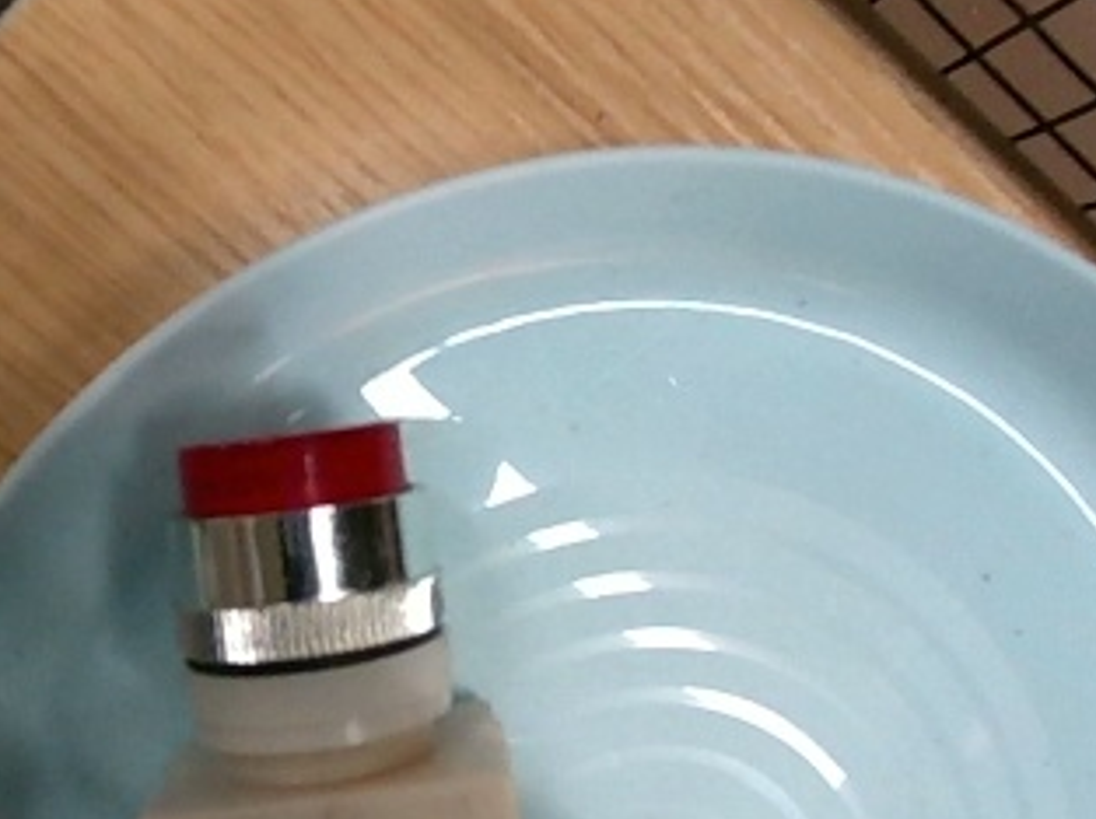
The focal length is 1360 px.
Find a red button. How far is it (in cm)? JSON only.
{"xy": [330, 467], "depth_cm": 12.8}
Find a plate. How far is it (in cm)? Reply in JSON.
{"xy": [922, 642], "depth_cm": 16.7}
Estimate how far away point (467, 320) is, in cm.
15.4
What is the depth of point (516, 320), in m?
0.155
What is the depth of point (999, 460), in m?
0.164
